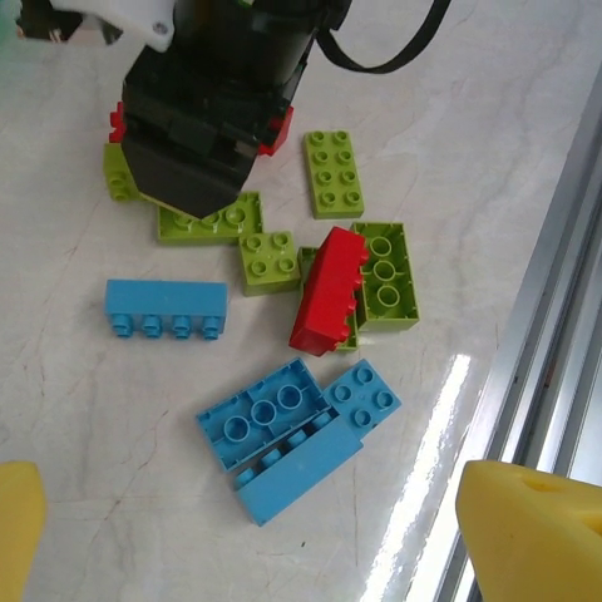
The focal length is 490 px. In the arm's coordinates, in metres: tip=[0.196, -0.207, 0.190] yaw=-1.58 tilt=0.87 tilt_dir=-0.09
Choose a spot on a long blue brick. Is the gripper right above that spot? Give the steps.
Long blue brick: at (166, 307)
Going straight down, the gripper lands at: (219, 506)
Error right in the image: about -0.030 m
Error up in the image: about 0.096 m
Image right, in the arm's axes = (cos(yaw), sin(yaw)) = (cos(-1.58), sin(-1.58)) = (-0.009, -1.000)
Image up, in the arm's axes = (-sin(yaw), cos(yaw)) = (1.000, -0.009)
Move = error right * image right + error up * image up = -0.030 * (-0.009, -1.000) + 0.096 * (1.000, -0.009) = (0.096, 0.029) m
New position = tip + move = (0.196, -0.207) + (0.096, 0.029) = (0.292, -0.178) m
Distance to move = sqrt(0.096^2 + 0.029^2) = 0.100 m
Lined up (within 0.02 m)? 0.100 >= 0.02, so no
